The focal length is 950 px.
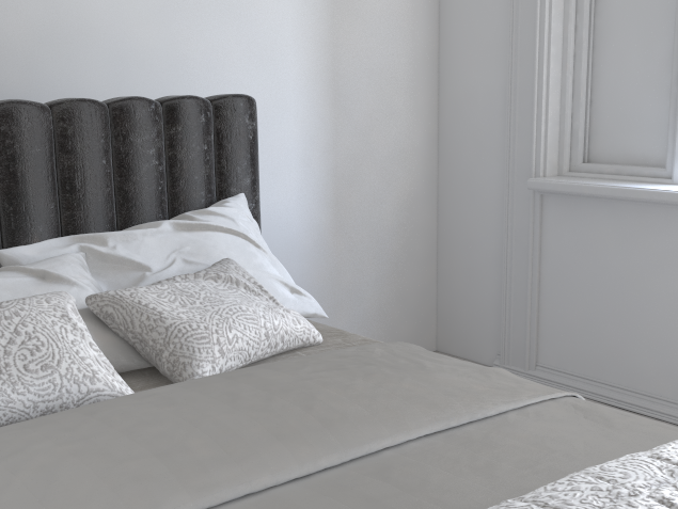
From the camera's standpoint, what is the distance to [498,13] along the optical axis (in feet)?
12.5

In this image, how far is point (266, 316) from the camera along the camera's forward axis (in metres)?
2.31

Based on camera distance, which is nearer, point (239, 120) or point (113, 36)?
point (239, 120)

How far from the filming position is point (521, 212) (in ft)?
12.4

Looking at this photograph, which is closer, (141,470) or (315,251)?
(141,470)

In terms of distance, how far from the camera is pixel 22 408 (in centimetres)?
183

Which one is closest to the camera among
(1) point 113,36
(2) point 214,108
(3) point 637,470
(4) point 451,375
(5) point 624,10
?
(3) point 637,470

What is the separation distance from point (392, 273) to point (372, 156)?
52 centimetres

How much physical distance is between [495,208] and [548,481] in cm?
249

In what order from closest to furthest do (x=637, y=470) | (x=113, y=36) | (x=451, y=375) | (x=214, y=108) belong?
(x=637, y=470), (x=451, y=375), (x=214, y=108), (x=113, y=36)

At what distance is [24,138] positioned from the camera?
250cm

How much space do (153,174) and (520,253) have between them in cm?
168

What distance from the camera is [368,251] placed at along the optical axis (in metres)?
3.98

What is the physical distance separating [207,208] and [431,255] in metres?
1.65

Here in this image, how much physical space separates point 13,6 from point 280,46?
101cm

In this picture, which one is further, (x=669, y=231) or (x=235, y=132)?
(x=669, y=231)

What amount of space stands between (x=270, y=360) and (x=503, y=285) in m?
1.80

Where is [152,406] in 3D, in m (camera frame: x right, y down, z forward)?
(-0.35, 0.28, 1.73)

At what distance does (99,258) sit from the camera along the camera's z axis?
2.56 metres

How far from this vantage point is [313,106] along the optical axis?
3705mm

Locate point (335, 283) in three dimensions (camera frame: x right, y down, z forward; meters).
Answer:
(-0.01, 0.12, 3.89)

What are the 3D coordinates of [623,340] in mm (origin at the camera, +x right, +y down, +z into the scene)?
(1046, 320, 3507)

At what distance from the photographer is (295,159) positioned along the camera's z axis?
3681 mm
